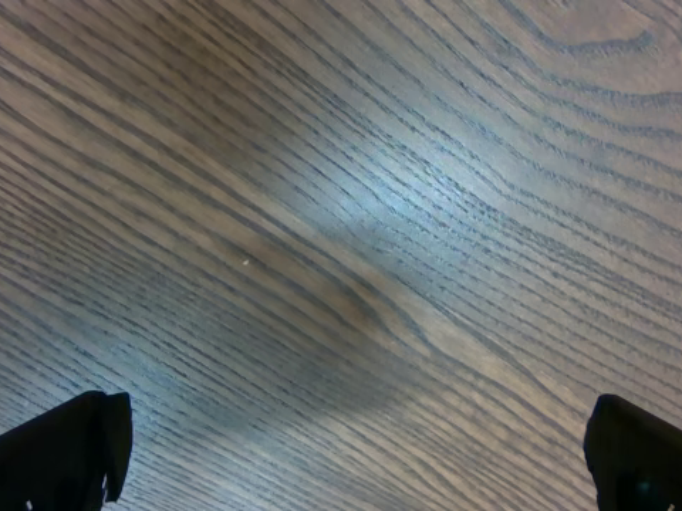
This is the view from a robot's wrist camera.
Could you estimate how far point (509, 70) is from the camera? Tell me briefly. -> The camera is 156 mm from point (509, 70).
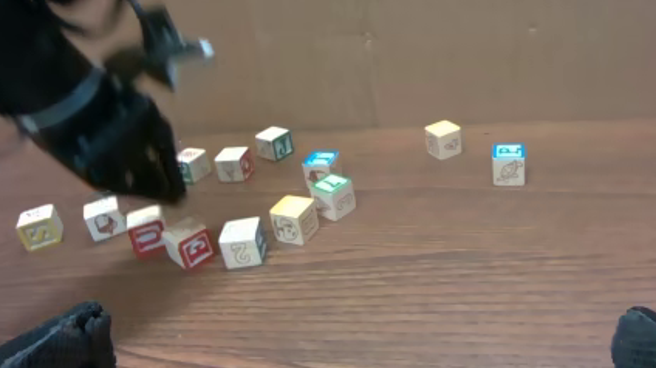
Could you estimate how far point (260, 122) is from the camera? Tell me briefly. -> The camera is 710 mm from point (260, 122).
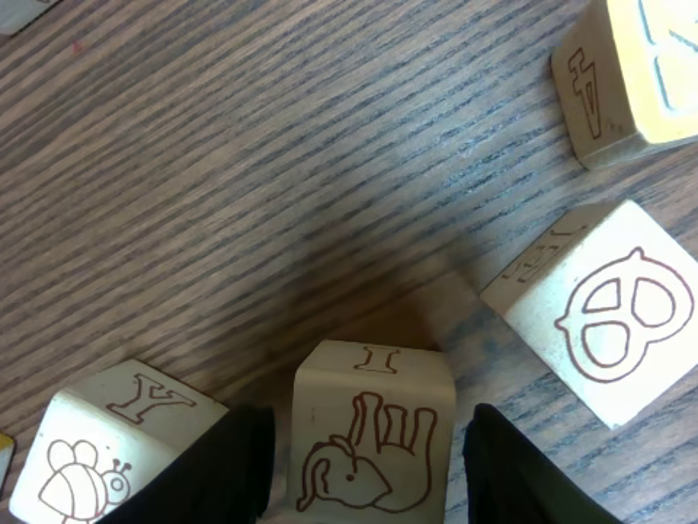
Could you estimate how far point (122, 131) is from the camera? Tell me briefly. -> The camera is 124 mm from point (122, 131).
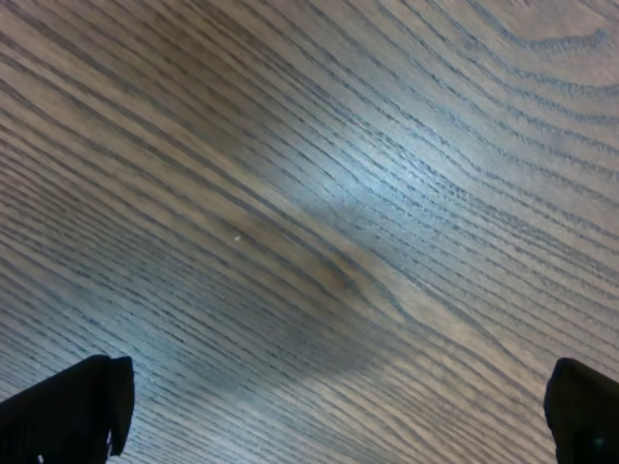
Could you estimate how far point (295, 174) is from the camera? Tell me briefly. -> The camera is 154 mm from point (295, 174).
